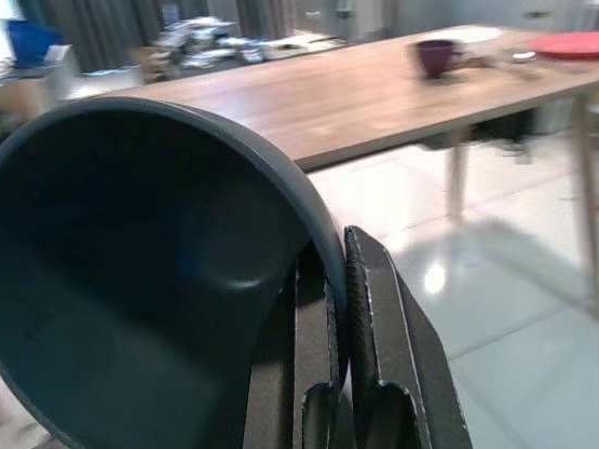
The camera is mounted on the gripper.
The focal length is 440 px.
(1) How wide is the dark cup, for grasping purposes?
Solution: 7.4 cm
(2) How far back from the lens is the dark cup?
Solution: 82.8 cm
